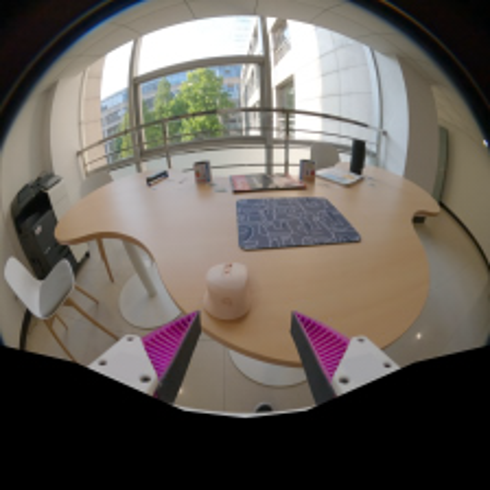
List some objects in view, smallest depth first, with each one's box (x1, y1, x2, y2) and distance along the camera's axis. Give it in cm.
- dark blue patterned mat: [236, 197, 361, 249], 47.3 cm
- magazine: [230, 173, 306, 192], 71.5 cm
- mug: [300, 160, 315, 182], 71.5 cm
- mug: [195, 160, 212, 182], 72.7 cm
- magazine: [315, 166, 363, 186], 78.7 cm
- black cylindrical speaker: [350, 140, 365, 175], 86.4 cm
- white chair: [81, 171, 114, 282], 124.2 cm
- white chair: [311, 142, 339, 171], 155.7 cm

